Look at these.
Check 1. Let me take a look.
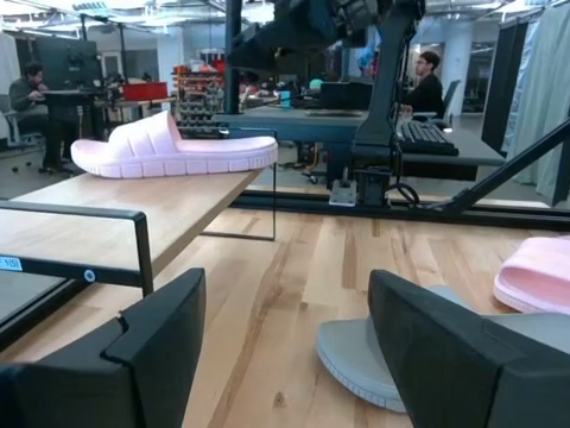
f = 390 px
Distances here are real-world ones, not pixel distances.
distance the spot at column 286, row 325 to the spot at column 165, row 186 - 18.6 cm.
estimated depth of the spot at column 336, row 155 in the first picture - 93.5 cm.
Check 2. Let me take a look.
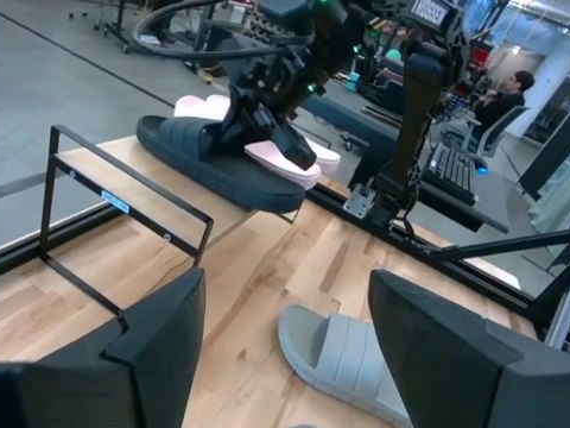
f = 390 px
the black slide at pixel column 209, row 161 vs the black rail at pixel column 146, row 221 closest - The black rail.
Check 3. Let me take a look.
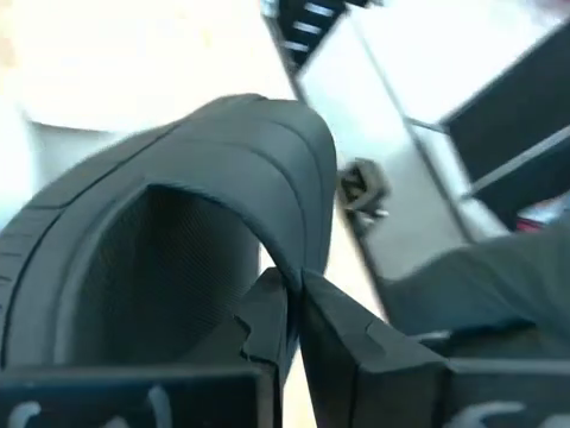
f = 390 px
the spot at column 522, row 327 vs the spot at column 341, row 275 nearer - The spot at column 341, row 275.
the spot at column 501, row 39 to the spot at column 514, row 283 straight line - 239.3 cm.
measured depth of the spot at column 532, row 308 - 75.2 cm.
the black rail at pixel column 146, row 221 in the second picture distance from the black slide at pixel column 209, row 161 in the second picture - 11.4 cm.
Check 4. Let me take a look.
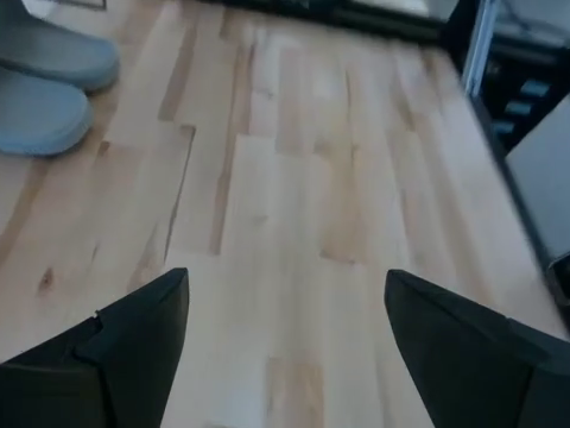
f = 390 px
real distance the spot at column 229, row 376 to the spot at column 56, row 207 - 21.3 cm.
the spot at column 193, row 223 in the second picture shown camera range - 36.7 cm.
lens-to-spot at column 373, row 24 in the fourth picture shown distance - 62.1 cm.
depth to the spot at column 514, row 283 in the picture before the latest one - 77.8 cm.
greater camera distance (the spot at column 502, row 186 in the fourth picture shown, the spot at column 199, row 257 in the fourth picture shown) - The spot at column 502, row 186 in the fourth picture shown.
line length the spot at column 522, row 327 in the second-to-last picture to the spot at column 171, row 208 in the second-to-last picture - 83.4 cm.
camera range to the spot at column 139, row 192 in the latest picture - 35.3 cm.
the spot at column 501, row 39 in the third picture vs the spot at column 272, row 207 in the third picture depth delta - 248.3 cm.
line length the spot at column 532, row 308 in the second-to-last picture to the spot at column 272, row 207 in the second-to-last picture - 81.9 cm.
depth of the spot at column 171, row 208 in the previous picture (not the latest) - 13.5 cm.
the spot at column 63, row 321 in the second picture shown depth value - 38.5 cm.
